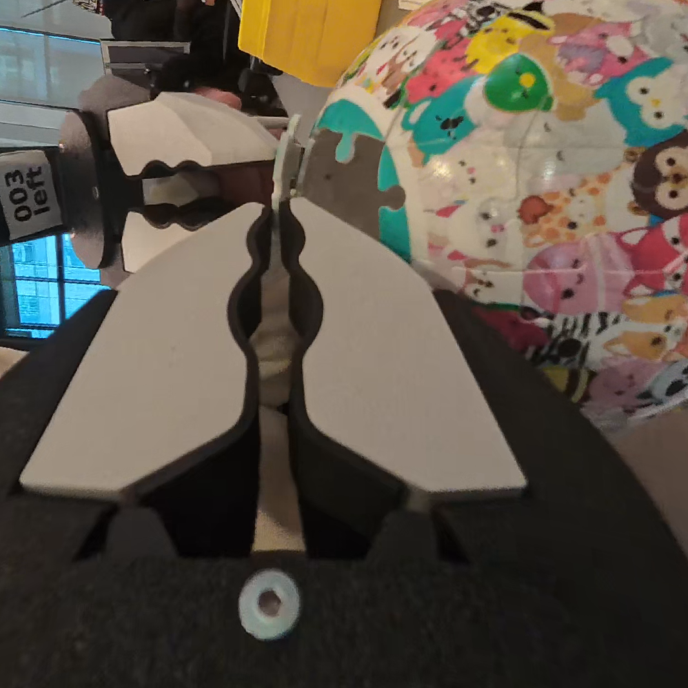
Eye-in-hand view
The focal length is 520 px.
The camera is separated from point (654,265) by 10 centimeters.
Looking through the camera, point (308,172) is about 13 centimeters away.
The 3D distance between point (539,286) and point (269,523) comes to 31 centimeters.
The distance between the camera and point (674,228) comes out to 10 centimeters.
Straight-line distance, point (505,212) to point (654,265): 3 centimeters.
From where the picture was taken, point (269,523) is about 37 centimeters away.
